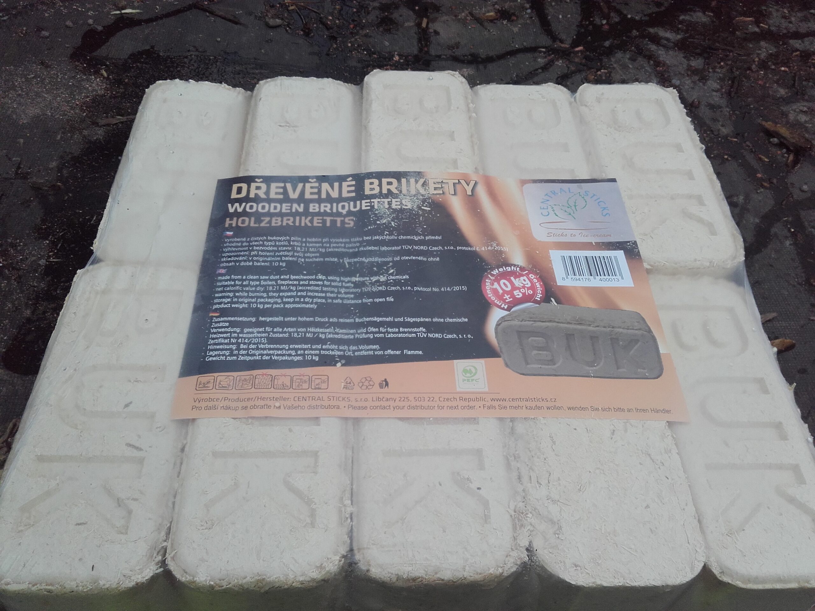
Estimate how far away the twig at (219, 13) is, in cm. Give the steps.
Edge pixels: (193, 4), (245, 25)
Real span ≈ 5.0 cm
Span in the image = √((245 − 193)² + (25 − 4)²) = 56 px
Focal length ≈ 730 px
Depth = focal length × real span / span in the image = 730 × 5.0 / 56 = 65.2 cm
